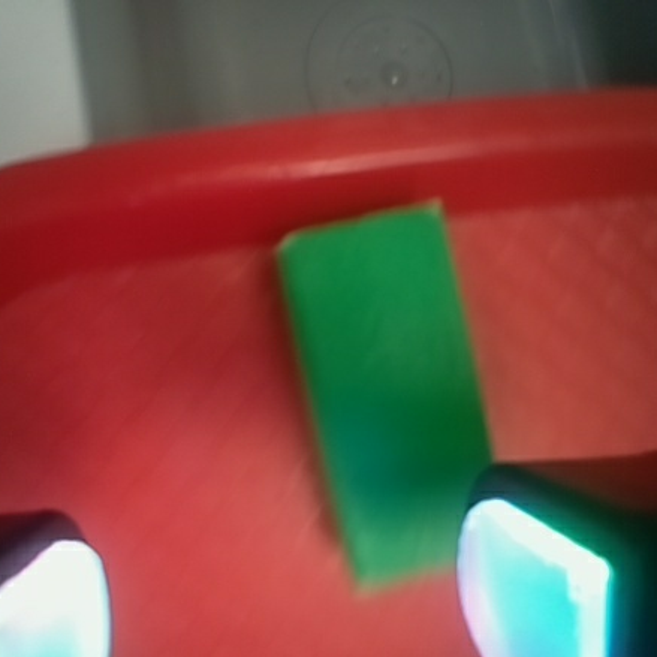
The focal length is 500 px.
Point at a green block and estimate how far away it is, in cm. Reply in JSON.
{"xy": [383, 350], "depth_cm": 9.4}
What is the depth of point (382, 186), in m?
0.098
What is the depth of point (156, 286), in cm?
10.4
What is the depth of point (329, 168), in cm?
9.3
